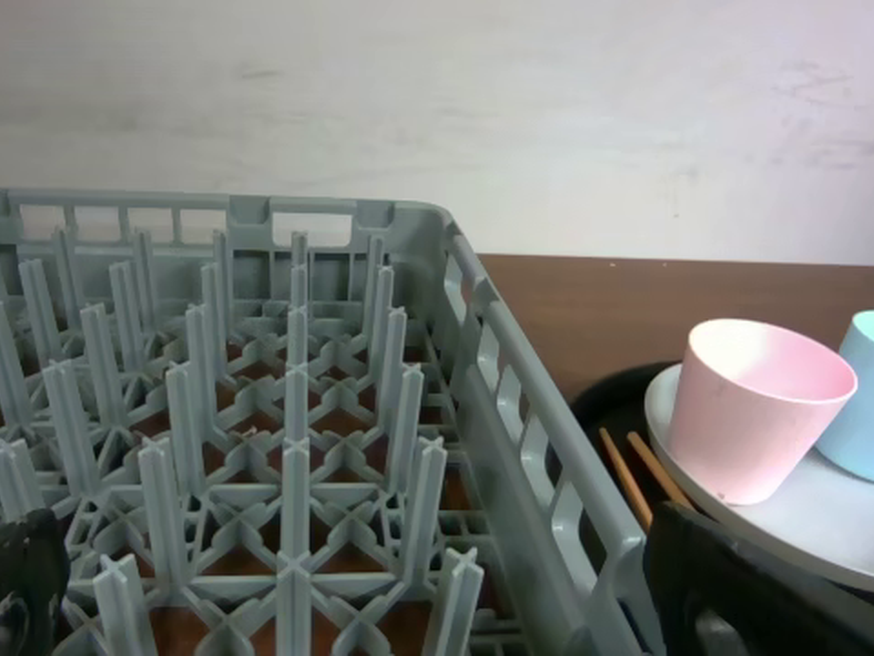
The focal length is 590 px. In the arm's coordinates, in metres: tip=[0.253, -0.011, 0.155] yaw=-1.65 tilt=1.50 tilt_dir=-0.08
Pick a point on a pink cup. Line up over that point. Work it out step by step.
Pink cup: at (732, 401)
Spot straight below the gripper: below the image
Offset right in the image ≈ 0.193 m
Offset up in the image ≈ 0.172 m
Image right, in the arm's axes = (cos(yaw), sin(yaw)) = (cos(-1.65), sin(-1.65)) = (-0.079, -0.997)
Image up, in the arm's axes = (-sin(yaw), cos(yaw)) = (0.997, -0.079)
Move = offset right · image right + offset up · image up = 0.193 · (-0.079, -0.997) + 0.172 · (0.997, -0.079) = (0.156, -0.206) m
New position = tip + move = (0.253, -0.011) + (0.156, -0.206) = (0.409, -0.217) m
Length of the move = √(0.156² + (-0.206)²) = 0.258 m
Lined up already (within 0.02 m)? 0.258 ≥ 0.02, so no
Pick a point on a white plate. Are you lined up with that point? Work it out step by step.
White plate: at (851, 527)
Spot straight below the gripper: below the image
Offset right in the image ≈ 0.283 m
Offset up in the image ≈ 0.162 m
Image right, in the arm's axes = (cos(yaw), sin(yaw)) = (cos(-1.65), sin(-1.65)) = (-0.079, -0.997)
Image up, in the arm's axes = (-sin(yaw), cos(yaw)) = (0.997, -0.079)
Move = offset right · image right + offset up · image up = 0.283 · (-0.079, -0.997) + 0.162 · (0.997, -0.079) = (0.139, -0.295) m
New position = tip + move = (0.253, -0.011) + (0.139, -0.295) = (0.392, -0.306) m
Length of the move = √(0.139² + (-0.295)²) = 0.326 m
Lined up (within 0.02 m)? 0.326 ≥ 0.02, so no
